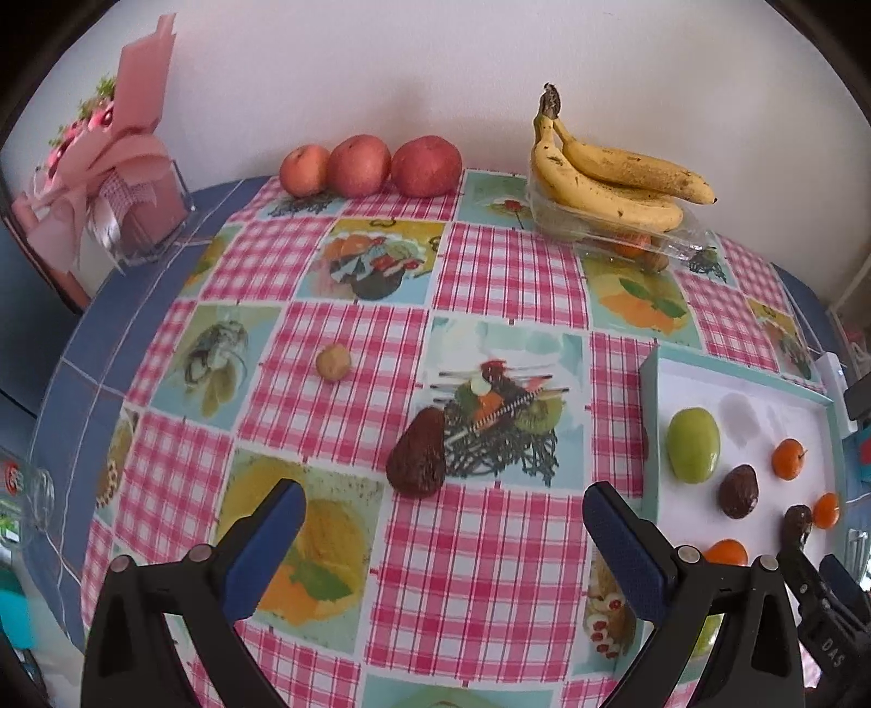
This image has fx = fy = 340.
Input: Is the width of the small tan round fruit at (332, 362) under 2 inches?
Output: Yes
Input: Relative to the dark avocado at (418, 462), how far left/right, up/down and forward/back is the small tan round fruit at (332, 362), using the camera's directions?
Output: Left: 2.4 inches, then up: 2.2 inches, then forward: 1.5 inches
